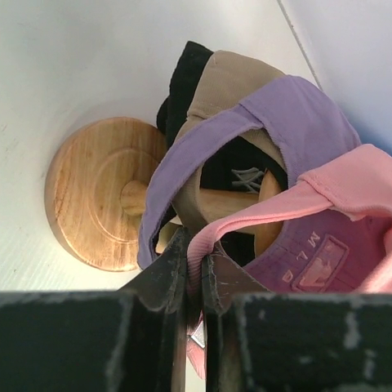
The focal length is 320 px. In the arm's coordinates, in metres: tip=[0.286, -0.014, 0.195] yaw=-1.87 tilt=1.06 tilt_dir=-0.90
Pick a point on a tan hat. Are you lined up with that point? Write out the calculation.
Tan hat: pixel (221, 77)
Going straight down, the gripper lands at: (52, 209)
Error right in the picture ≈ 0.042 m
Error up in the picture ≈ 0.084 m
Picture right, in the arm's axes = (cos(yaw), sin(yaw)) = (cos(-1.87), sin(-1.87)) = (-0.295, -0.956)
Picture up, in the arm's axes = (-sin(yaw), cos(yaw)) = (0.956, -0.295)
Move = error right × picture right + error up × picture up = 0.042 × (-0.295, -0.956) + 0.084 × (0.956, -0.295) = (0.068, -0.065) m
Target = tip + move = (0.286, -0.014) + (0.068, -0.065) = (0.354, -0.079) m
Distance to move = √(0.068² + (-0.065)²) = 0.094 m
Lined up (within 0.02 m)? 0.094 ≥ 0.02, so no
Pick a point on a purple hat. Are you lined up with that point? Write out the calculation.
Purple hat: pixel (295, 113)
Going straight down, the gripper lands at: (52, 209)
Error right in the picture ≈ 0.066 m
Error up in the picture ≈ 0.062 m
Picture right, in the arm's axes = (cos(yaw), sin(yaw)) = (cos(-1.87), sin(-1.87)) = (-0.295, -0.956)
Picture up, in the arm's axes = (-sin(yaw), cos(yaw)) = (0.956, -0.295)
Move = error right × picture right + error up × picture up = 0.066 × (-0.295, -0.956) + 0.062 × (0.956, -0.295) = (0.040, -0.081) m
Target = tip + move = (0.286, -0.014) + (0.040, -0.081) = (0.326, -0.095) m
Distance to move = √(0.040² + (-0.081)²) = 0.090 m
Lined up (within 0.02 m)? 0.090 ≥ 0.02, so no
